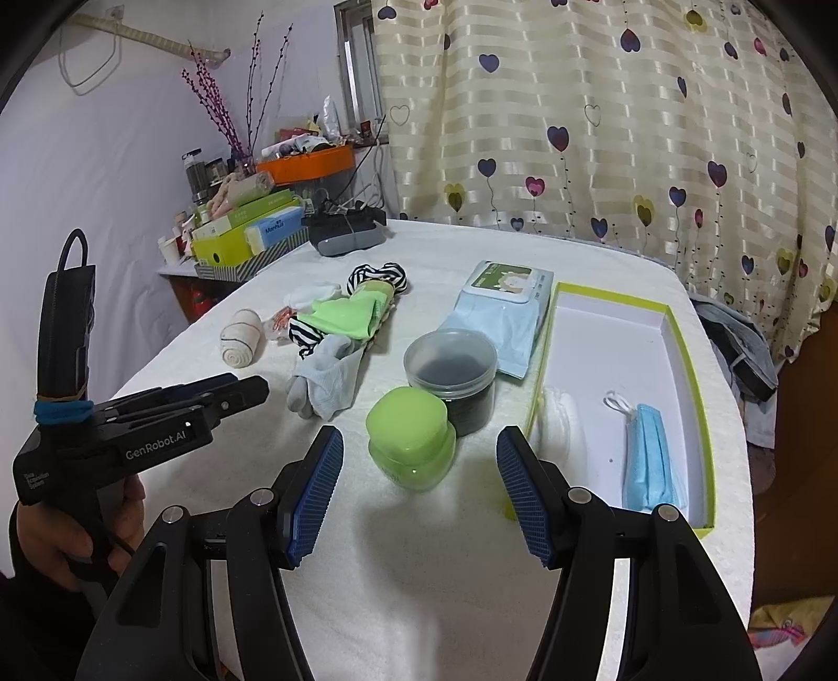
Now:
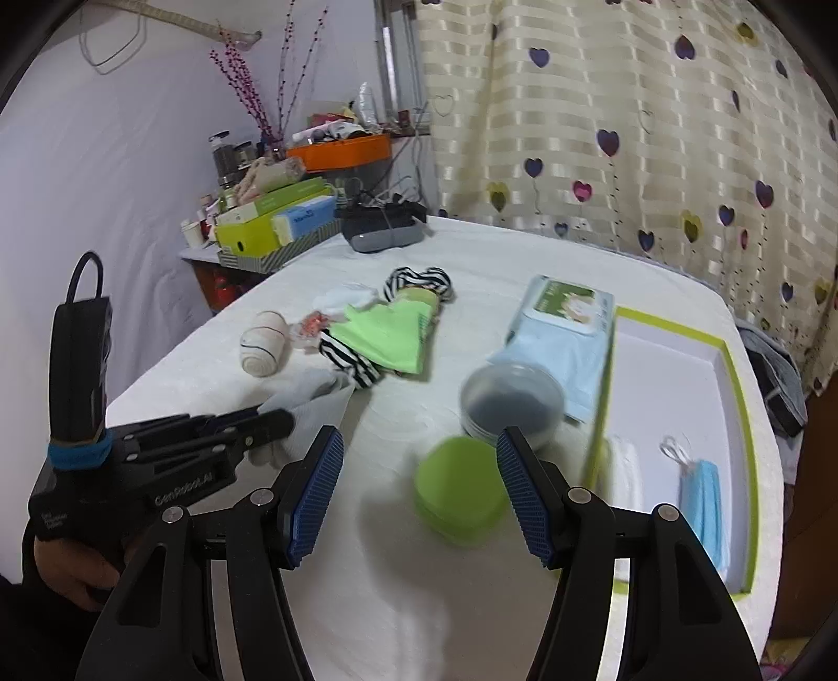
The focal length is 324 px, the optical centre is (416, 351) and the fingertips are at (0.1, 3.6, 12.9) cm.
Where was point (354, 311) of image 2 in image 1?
[319, 303]
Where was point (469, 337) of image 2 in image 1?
[423, 321]
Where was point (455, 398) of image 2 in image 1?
[402, 362]
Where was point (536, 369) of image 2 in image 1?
[471, 334]
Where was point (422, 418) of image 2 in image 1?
[380, 388]
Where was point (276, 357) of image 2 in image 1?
[252, 349]
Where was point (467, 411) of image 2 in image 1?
[412, 370]
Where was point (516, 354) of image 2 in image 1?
[454, 324]
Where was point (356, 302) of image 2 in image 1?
[322, 296]
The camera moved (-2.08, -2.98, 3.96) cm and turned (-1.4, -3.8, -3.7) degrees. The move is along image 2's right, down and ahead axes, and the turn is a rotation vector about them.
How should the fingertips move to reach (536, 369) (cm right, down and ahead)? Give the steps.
Same point in image 1: (471, 334)
Lens distortion: too large to triangulate
Depth by eye ≈ 21.2 cm
Right of the camera ≈ 8.2 cm
Down from the camera ≈ 1.3 cm
From the fingertips = (right, down, depth) - fingertips = (8.2, 1.3, 21.2) - (0.1, 3.6, 12.9) = (8.1, -2.3, 8.3) cm
Between the fingers? no
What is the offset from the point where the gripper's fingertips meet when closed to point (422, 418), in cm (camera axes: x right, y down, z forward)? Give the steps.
Same point in image 1: (380, 388)
Lens distortion: small
With the camera's turn undone = (380, 388) rotated by (1.4, 3.8, 3.7) degrees = (400, 378)
Parallax in y = 378 - 418 = -40 px
Pixels from centre = 378 - 351 = 27 px
Depth = (focal length × move down - pixels from centre × move ahead) / parallax = (324 × (-2.98) - 27 × 3.96) / (-40) = (-965.52 - 106.92) / (-40) = -1072.44 / (-40) = 26.8 cm
Right of the camera = (x - centre x) × depth / focal length = (422 - 416) × 26.8 / 324 = 0.5 cm
Down from the camera = (y - centre y) × depth / focal length = (418 - 351) × 26.8 / 324 = 5.5 cm
From the fingertips = (right, down, depth) - fingertips = (0.5, 5.5, 26.8) - (0.1, 3.6, 12.9) = (0.4, 1.9, 13.9) cm
Between the fingers? no
